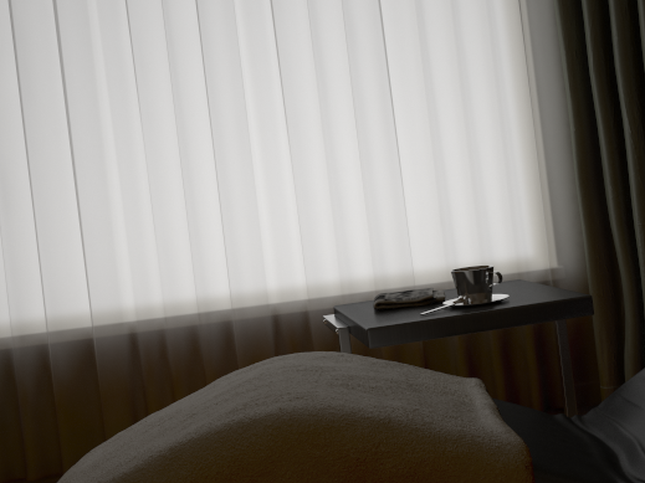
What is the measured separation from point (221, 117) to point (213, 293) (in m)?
0.54

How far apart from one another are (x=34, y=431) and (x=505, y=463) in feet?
7.23

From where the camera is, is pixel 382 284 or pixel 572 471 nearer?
pixel 572 471

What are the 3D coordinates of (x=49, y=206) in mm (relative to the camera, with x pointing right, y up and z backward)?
(-835, 108, -3405)

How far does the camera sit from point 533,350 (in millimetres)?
3368

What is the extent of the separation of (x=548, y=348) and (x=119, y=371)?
52.4 inches

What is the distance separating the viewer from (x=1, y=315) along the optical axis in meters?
3.45

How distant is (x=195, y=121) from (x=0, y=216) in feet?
2.15

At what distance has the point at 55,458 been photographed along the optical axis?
3.47 m

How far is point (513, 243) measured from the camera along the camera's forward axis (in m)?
3.37

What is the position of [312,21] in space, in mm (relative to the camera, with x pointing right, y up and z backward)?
(-30, 672, -3337)

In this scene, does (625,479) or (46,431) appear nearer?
(625,479)

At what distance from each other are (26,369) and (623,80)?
1.98m

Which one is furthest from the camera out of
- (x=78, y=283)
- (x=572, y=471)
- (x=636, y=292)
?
(x=78, y=283)

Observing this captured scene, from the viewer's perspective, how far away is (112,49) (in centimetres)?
337

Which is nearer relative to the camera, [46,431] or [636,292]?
[636,292]

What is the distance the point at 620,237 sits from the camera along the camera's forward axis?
3.18m

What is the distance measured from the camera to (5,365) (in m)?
3.46

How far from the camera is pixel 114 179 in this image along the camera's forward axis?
11.3 ft

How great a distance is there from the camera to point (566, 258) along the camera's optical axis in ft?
11.1

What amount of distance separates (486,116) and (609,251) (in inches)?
22.1

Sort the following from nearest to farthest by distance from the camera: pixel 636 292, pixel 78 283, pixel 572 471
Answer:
pixel 572 471
pixel 636 292
pixel 78 283

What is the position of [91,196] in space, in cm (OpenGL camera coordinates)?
(-70, 14, -338)
